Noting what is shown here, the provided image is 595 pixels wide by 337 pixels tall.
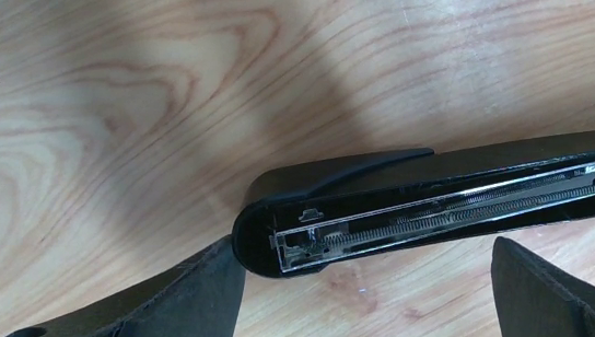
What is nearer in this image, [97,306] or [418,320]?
[97,306]

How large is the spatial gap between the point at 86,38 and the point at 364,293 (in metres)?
0.124

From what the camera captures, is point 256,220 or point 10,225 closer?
point 256,220

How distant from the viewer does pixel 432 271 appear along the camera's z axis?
18.0 centimetres

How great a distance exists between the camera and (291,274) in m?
0.139

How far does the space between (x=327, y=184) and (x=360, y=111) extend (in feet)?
0.092

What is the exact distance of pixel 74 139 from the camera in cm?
14.8

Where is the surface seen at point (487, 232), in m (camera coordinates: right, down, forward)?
(0.058, 0.020, 0.137)

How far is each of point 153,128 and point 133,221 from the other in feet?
0.108

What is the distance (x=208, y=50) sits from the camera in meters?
0.140

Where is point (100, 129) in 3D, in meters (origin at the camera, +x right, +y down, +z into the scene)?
(-0.056, -0.011, 0.147)

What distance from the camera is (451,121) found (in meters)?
0.154

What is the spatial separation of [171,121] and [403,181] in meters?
0.071

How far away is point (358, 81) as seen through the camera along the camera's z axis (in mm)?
146

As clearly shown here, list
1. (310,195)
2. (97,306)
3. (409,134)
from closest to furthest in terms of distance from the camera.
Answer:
(97,306)
(310,195)
(409,134)

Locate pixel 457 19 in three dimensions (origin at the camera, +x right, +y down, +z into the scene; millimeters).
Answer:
(49, -46, 140)

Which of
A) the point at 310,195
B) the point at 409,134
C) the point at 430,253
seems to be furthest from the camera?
the point at 430,253

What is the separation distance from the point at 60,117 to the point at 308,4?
3.03 inches

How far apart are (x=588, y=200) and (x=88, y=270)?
0.539ft

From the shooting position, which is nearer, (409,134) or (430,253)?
(409,134)

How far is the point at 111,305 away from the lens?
0.093 metres

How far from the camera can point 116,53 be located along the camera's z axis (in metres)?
0.139

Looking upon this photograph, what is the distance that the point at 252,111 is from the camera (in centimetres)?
14.8
